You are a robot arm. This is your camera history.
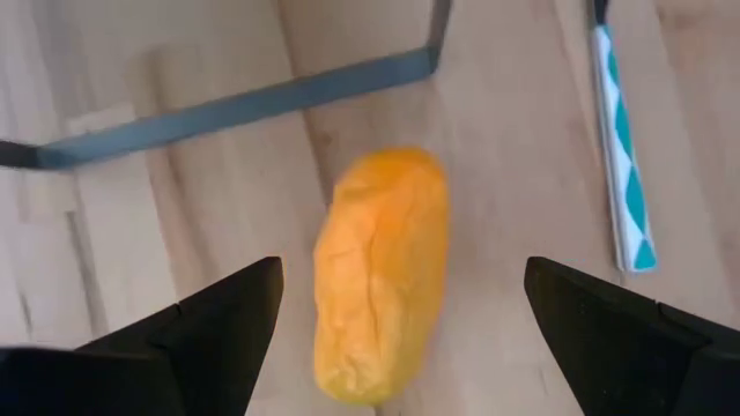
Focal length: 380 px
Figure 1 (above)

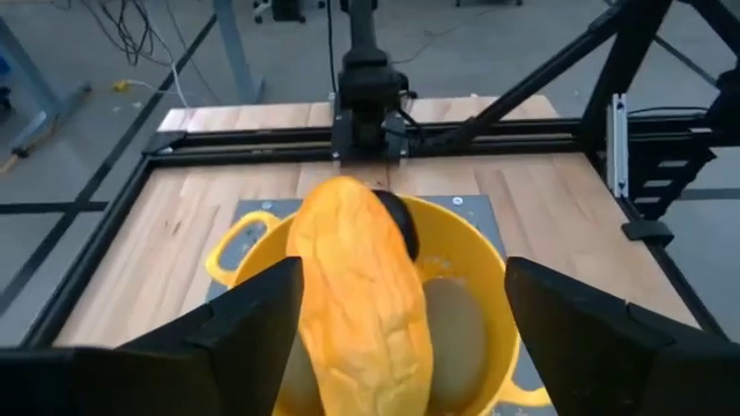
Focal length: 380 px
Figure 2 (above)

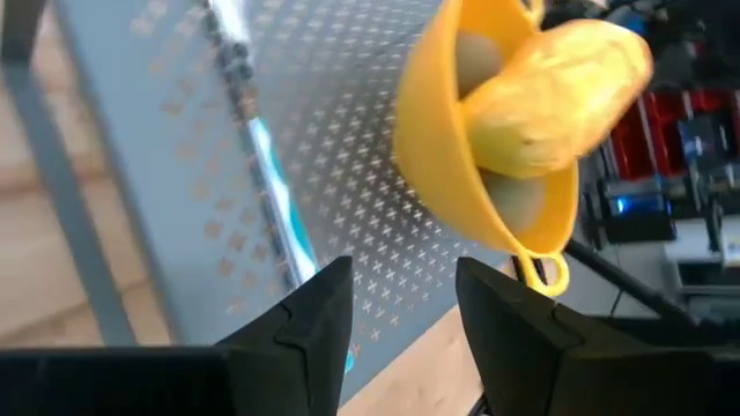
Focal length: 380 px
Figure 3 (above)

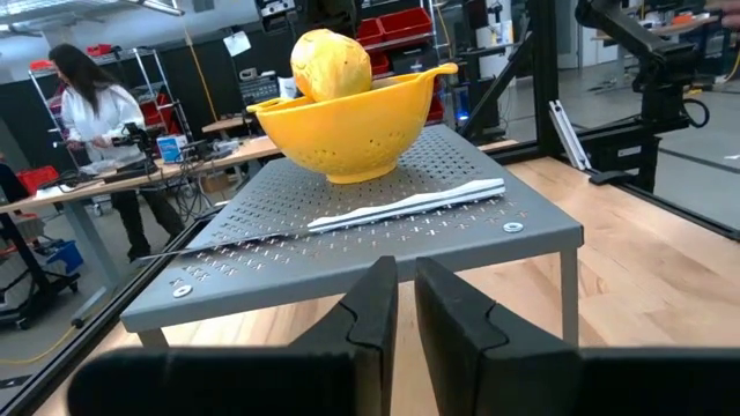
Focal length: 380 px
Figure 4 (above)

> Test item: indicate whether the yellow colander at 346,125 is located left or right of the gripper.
left
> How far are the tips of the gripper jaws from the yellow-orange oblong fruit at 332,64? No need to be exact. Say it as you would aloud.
nineteen centimetres
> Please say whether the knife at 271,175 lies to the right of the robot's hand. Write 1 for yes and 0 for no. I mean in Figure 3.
0
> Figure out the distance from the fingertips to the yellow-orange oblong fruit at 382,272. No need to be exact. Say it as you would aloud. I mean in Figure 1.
three centimetres
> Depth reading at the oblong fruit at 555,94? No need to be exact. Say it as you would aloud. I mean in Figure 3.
fifteen centimetres
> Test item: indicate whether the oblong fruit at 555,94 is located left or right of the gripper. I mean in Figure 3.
right
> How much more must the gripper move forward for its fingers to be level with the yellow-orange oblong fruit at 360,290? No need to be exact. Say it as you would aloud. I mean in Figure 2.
three centimetres
